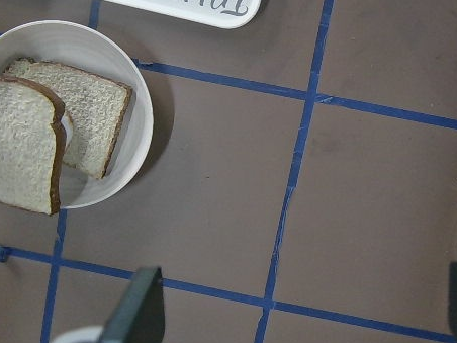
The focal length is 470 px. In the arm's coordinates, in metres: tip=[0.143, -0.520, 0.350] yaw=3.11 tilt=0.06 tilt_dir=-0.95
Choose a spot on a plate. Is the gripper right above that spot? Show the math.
Plate: at (62, 41)
Where the gripper would land: (293, 145)
Gap right in the picture ≈ -0.243 m
Gap up in the picture ≈ 0.114 m
Picture right, in the arm's axes = (cos(yaw), sin(yaw)) = (cos(3.11), sin(3.11)) = (-1.000, 0.032)
Picture up, in the arm's axes = (-sin(yaw), cos(yaw)) = (-0.032, -1.000)
Move = gap right × picture right + gap up × picture up = -0.243 × (-1.000, 0.032) + 0.114 × (-0.032, -1.000) = (0.239, -0.122) m
Goal = tip + move = (0.143, -0.520) + (0.239, -0.122) = (0.382, -0.642) m
Distance to move = √(0.239² + (-0.122)²) = 0.268 m
Lined up (within 0.02 m)? 0.268 ≥ 0.02, so no
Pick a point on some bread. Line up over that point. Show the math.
Bread: at (15, 135)
Where the gripper would land: (293, 145)
Gap right in the picture ≈ -0.269 m
Gap up in the picture ≈ 0.022 m
Picture right, in the arm's axes = (cos(yaw), sin(yaw)) = (cos(3.11), sin(3.11)) = (-1.000, 0.032)
Picture up, in the arm's axes = (-sin(yaw), cos(yaw)) = (-0.032, -1.000)
Move = gap right × picture right + gap up × picture up = -0.269 × (-1.000, 0.032) + 0.022 × (-0.032, -1.000) = (0.268, -0.031) m
Goal = tip + move = (0.143, -0.520) + (0.268, -0.031) = (0.411, -0.551) m
Distance to move = √(0.268² + (-0.031)²) = 0.270 m
Lined up before moving (within 0.02 m)? 0.270 ≥ 0.02, so no
